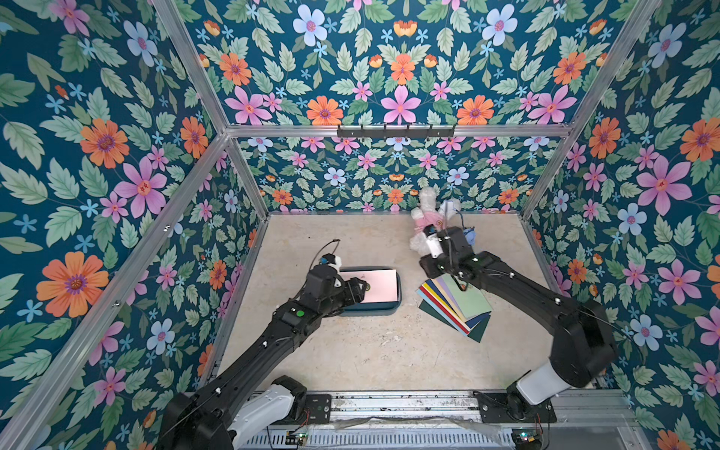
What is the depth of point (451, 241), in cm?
67.2
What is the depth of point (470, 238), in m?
1.037
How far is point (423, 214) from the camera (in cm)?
107.8
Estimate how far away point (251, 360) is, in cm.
47.5
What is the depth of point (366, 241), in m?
1.119
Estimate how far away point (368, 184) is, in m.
1.150
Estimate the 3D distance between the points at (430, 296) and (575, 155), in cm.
71.0
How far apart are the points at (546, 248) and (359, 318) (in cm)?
81.5
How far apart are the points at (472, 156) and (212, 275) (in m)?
1.026
